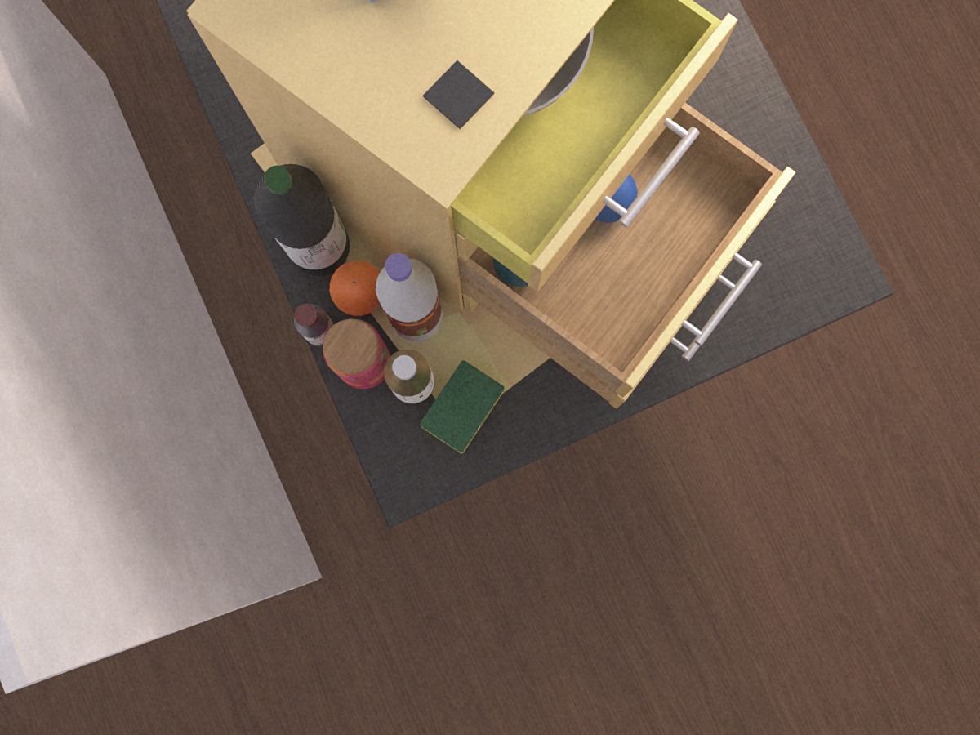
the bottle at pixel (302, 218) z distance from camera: 1.3m.
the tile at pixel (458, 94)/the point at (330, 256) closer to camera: The tile at pixel (458, 94).
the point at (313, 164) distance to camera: 1.3m.
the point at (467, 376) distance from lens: 1.5m.
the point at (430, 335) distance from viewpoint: 1.5m.
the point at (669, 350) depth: 1.5m.
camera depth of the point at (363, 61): 1.0m.
